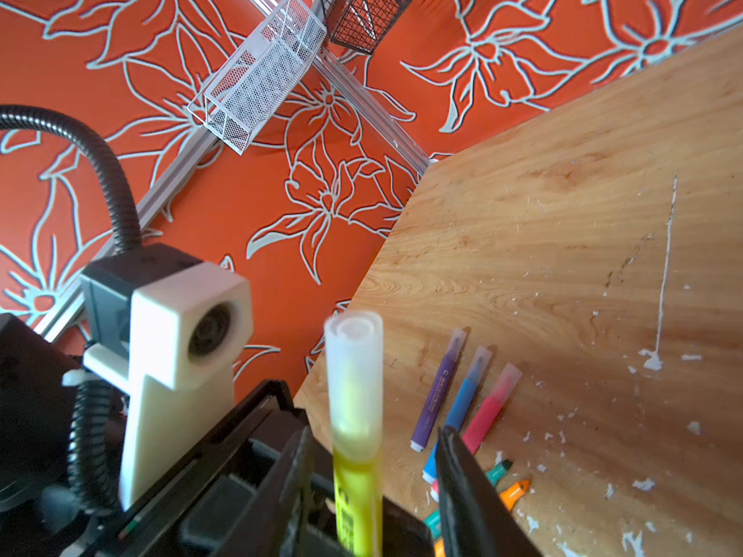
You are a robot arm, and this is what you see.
Panning which way, right or left, would be sensible if you want the green pen near (499, 472) centred in the shot?
A) left
B) right
B)
Suppose the green pen near (499, 472) and the translucent pen cap near (362, 356) were shifted, keeping their distances from the camera, so it looked straight through both. Which would be in front, the green pen near (499, 472) or the translucent pen cap near (362, 356)?
A) the translucent pen cap
B) the green pen
A)
To crop this photo so the green pen near (499, 472) is cut out but the translucent pen cap near (362, 356) stays in, which side should be trimmed: left or right?
A) right
B) left
A)
Which of the purple pen near (448, 366) or the green pen near (499, 472) has the larger y coordinate if y increases upward in the image?
A) the green pen
B) the purple pen
B)
In a depth image where larger numbers mean farther from the camera, which would have the larger value, the translucent pen cap near (362, 356) or the blue pen near (464, 400)?
A) the translucent pen cap
B) the blue pen
B)
